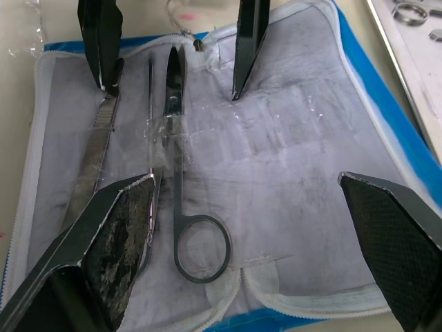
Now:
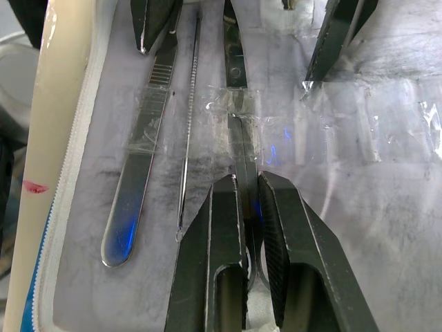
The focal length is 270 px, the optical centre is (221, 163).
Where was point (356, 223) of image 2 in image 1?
[280, 197]
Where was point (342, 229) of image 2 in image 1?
[270, 205]
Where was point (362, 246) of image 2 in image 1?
[289, 214]
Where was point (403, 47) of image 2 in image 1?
[288, 65]
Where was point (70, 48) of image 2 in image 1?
[14, 110]
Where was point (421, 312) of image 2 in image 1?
[345, 253]
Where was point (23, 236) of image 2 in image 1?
out of view
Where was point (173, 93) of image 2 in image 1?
[113, 130]
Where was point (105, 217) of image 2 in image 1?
hidden
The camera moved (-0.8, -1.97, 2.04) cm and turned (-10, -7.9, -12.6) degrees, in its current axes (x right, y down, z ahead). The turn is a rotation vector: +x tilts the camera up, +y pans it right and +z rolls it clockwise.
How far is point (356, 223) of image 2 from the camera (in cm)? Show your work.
Match in image 1: (280, 197)
Lens distortion: small
With the camera's turn undone = (280, 197) rotated by (10, 7.9, 12.6) degrees = (315, 167)
Shift in y = 167 − 223 = -56 px
Pixels from centre = 167 − 163 = 4 px
Depth = (focal length × move down − pixels from centre × move ahead) ÷ shift = (270 × (-1.97) − 4 × 2.04) ÷ (-56) = (-531.9 − 8.16) ÷ (-56) = -540.06 ÷ (-56) = 9.6 cm
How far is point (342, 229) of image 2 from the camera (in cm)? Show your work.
Match in image 1: (270, 205)
Lens distortion: small
With the camera's turn undone = (270, 205) rotated by (10, 7.9, 12.6) degrees = (303, 172)
Shift in y = 172 − 229 = -57 px
Pixels from centre = 172 − 163 = 9 px
Depth = (focal length × move down − pixels from centre × move ahead) ÷ shift = (270 × (-1.97) − 9 × 2.04) ÷ (-57) = (-531.9 − 18.36) ÷ (-57) = -550.26 ÷ (-57) = 9.7 cm
